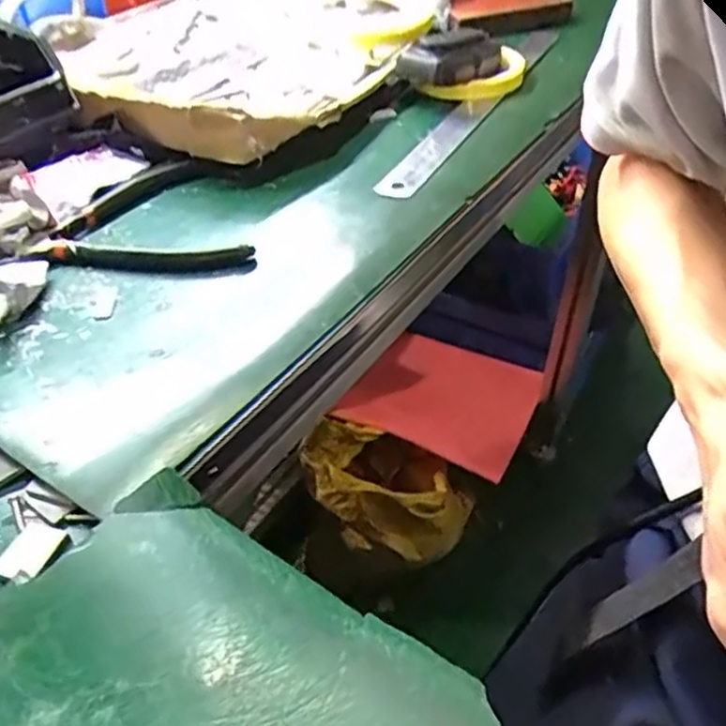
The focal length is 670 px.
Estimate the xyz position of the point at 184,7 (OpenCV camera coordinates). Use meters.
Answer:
(-0.158, -0.314, 0.596)

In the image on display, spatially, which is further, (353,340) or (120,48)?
(120,48)

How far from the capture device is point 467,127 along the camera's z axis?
0.486 m

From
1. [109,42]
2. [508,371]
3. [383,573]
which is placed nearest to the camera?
[109,42]

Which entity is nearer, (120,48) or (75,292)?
(75,292)

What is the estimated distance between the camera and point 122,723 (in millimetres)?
201

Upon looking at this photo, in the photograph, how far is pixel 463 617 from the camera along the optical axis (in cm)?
106.0

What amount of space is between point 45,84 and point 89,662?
33.8 cm

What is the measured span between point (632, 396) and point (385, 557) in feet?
1.760

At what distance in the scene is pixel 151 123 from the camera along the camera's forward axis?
43.0 centimetres

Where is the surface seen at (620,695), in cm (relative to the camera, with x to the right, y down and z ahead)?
(13.5, 17.4, 35.3)

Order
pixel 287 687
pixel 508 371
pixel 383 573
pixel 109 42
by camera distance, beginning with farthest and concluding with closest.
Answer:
pixel 508 371 > pixel 383 573 > pixel 109 42 > pixel 287 687

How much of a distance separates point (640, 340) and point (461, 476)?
1.402ft

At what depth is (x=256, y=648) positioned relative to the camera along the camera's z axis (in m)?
0.219

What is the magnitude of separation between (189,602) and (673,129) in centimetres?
31.7

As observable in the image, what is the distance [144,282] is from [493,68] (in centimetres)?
35.1

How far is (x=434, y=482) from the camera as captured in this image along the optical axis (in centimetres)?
99.2

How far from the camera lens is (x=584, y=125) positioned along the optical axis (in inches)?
15.32

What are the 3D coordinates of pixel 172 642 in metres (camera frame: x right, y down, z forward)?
(-0.061, 0.090, 0.217)

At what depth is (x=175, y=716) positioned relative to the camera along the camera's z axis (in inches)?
7.95

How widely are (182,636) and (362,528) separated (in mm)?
758

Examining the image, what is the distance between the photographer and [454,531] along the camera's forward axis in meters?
1.063

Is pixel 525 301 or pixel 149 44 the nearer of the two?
pixel 149 44
